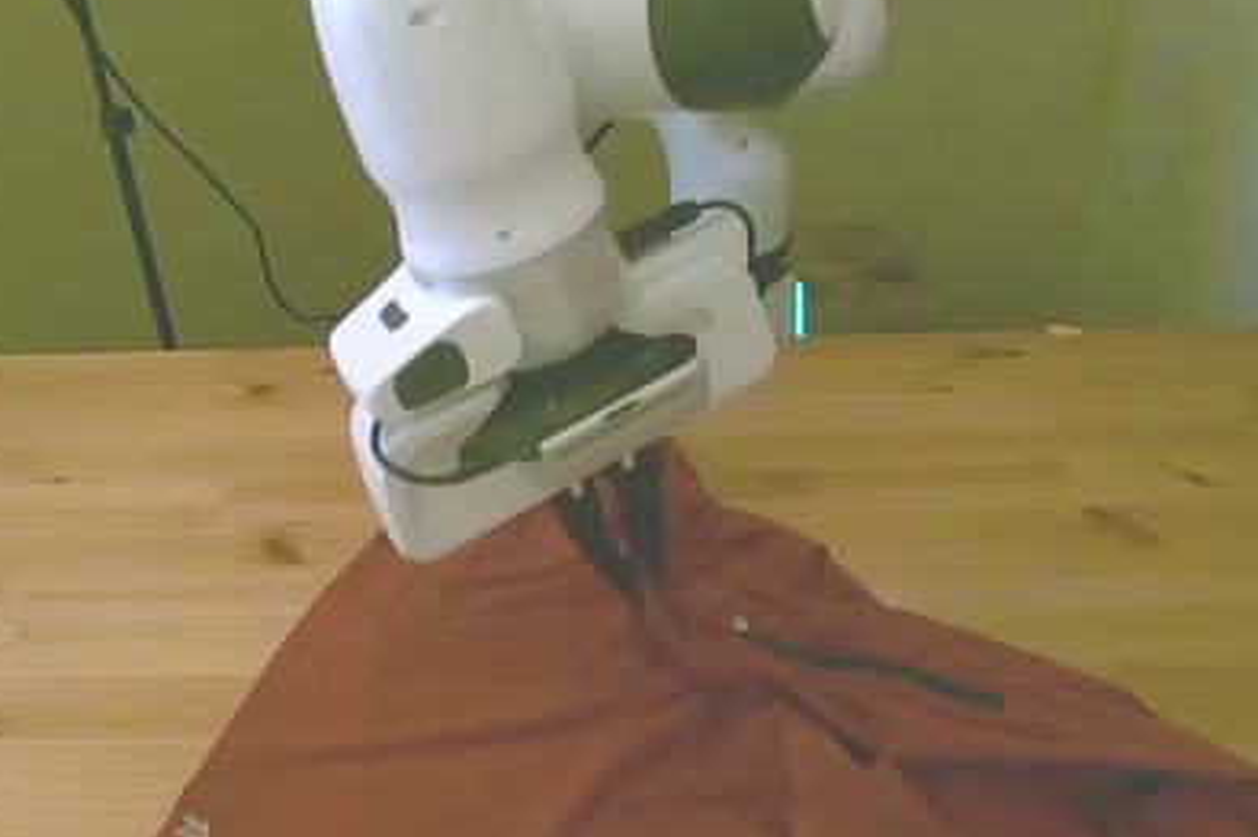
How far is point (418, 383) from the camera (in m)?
0.502
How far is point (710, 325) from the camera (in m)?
0.567
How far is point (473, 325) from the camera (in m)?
0.496
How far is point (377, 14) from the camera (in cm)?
43.4
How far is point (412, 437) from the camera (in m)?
0.523
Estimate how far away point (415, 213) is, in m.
0.486
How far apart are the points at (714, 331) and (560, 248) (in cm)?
11.0
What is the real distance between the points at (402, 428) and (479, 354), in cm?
4.5
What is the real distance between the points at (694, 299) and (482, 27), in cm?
17.1
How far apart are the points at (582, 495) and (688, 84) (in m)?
0.195
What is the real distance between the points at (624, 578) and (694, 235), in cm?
17.5
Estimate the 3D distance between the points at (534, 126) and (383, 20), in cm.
6.7
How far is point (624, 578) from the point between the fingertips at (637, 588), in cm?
2.4
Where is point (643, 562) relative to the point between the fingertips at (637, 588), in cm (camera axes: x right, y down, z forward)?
0.2, -1.5, -2.1
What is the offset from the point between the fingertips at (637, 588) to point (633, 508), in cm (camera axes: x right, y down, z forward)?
-0.5, -4.4, -3.9
